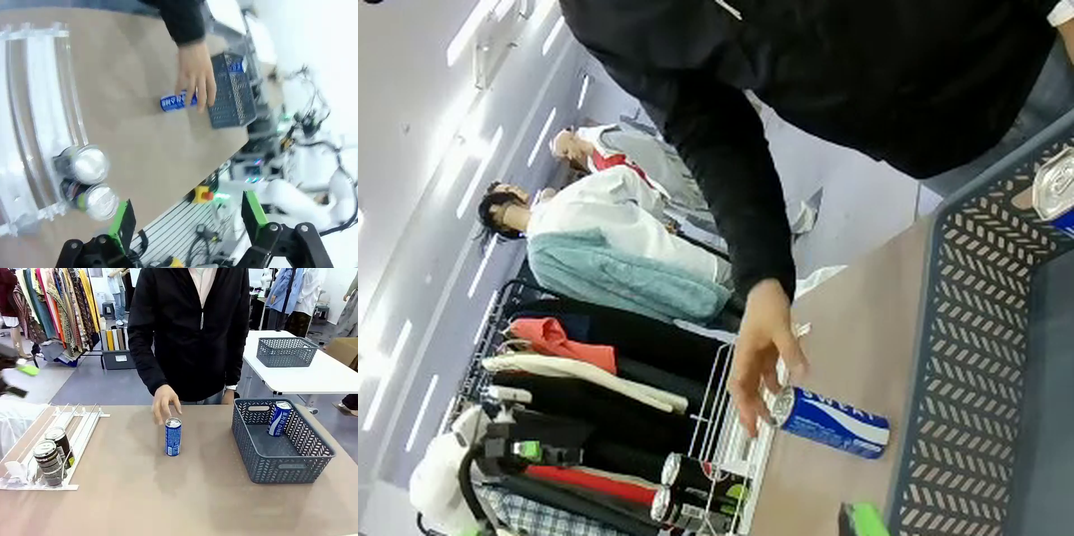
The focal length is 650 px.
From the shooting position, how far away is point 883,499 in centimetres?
64.7

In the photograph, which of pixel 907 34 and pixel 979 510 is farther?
pixel 907 34

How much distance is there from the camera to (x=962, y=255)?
1.741 ft

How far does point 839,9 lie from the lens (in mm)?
607

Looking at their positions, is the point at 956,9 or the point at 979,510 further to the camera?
the point at 956,9

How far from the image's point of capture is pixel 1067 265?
0.521m

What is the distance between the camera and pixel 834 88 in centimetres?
68.1

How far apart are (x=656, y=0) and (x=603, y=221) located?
1.229 meters

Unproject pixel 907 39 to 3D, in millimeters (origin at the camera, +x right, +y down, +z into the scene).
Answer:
(200, -237, 627)

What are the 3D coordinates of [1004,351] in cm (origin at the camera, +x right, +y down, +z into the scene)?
(24.8, 6.9, 51.7)

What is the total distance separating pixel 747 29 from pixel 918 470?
458 millimetres

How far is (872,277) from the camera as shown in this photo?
0.858m

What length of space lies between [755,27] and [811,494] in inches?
22.19

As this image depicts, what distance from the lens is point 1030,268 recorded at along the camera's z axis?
0.558m

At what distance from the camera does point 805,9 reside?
611mm

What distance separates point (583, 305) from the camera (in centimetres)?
182.3

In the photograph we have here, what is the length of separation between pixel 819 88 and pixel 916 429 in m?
0.387

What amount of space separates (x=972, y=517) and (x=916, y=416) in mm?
103

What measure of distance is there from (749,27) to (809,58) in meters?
0.069

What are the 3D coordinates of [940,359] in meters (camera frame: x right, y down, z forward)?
(0.178, 0.070, 0.490)
